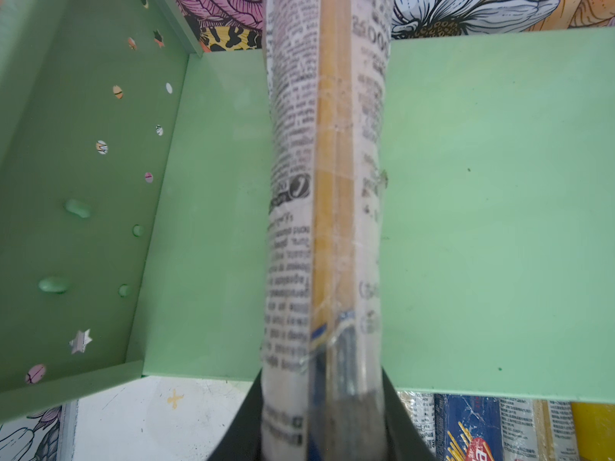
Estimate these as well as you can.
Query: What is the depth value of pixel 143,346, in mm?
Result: around 139mm
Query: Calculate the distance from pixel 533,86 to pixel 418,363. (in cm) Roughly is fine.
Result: around 16cm
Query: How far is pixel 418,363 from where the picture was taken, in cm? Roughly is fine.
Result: around 12cm
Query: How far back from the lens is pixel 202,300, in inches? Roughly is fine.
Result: around 6in
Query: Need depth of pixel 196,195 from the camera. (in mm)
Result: around 158mm
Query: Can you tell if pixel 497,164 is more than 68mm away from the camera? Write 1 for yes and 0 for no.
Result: 1
